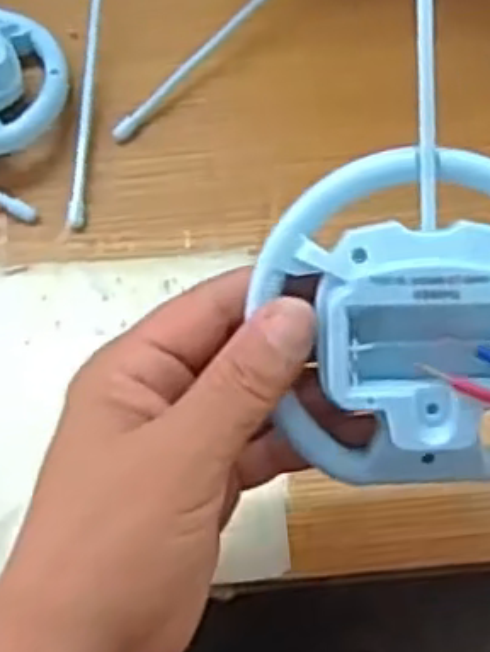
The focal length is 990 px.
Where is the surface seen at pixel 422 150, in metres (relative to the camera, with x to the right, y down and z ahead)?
(0.051, -0.051, 0.280)

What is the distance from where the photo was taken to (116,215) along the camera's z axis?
1.442 feet

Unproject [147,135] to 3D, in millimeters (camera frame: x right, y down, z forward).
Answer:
(-45, -88, 457)

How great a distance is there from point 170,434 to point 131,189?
19.8 cm

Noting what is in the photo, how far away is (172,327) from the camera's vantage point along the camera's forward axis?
0.296m

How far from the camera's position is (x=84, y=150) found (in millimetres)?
451

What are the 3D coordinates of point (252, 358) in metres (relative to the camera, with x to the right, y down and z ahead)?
(0.002, 0.009, 0.280)

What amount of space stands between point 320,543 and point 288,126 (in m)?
0.191

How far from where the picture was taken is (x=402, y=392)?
0.924 ft

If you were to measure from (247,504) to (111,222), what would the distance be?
0.143 m

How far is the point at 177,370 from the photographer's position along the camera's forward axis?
289 mm

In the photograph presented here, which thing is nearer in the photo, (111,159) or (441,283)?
(441,283)

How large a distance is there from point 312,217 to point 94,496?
98 mm

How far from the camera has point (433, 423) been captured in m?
0.284

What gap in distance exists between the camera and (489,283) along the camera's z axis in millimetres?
272

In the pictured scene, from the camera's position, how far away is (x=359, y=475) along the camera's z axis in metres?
0.298

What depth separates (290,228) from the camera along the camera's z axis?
28.9 centimetres

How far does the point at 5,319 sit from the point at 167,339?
14.7 centimetres

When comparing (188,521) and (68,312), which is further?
(68,312)

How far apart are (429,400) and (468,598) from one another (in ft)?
2.656
